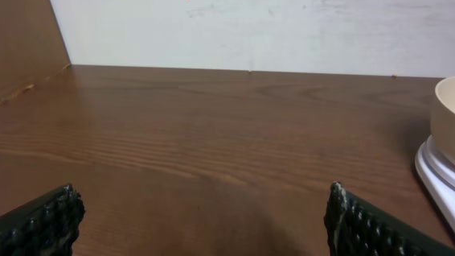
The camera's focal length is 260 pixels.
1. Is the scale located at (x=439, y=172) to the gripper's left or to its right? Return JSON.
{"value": "right"}
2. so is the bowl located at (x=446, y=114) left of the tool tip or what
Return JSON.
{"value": false}
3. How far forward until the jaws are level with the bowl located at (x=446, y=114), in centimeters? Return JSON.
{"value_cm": 15.2}
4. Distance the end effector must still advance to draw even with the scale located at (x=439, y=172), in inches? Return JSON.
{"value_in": 5.8}
